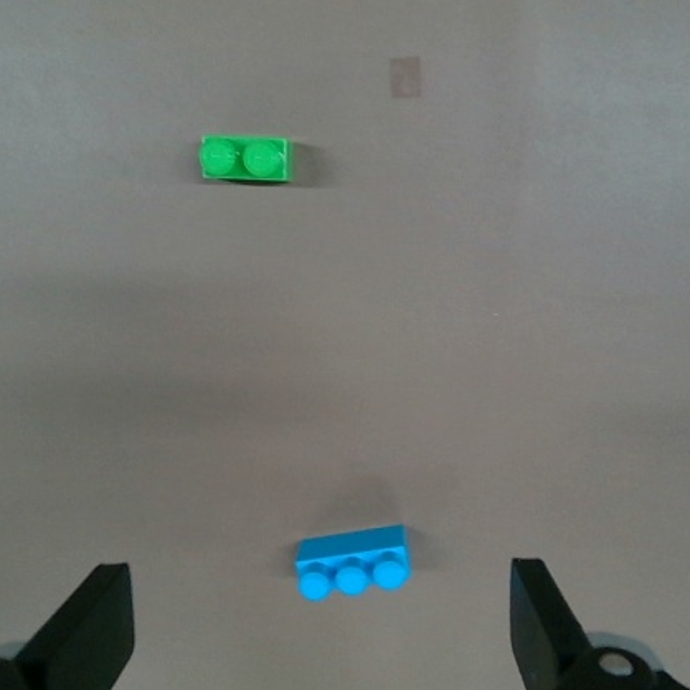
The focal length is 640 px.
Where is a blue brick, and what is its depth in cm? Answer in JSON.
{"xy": [347, 562], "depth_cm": 54.4}
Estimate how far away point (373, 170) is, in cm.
50.9
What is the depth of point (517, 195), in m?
0.509
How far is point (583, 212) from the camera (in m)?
0.510
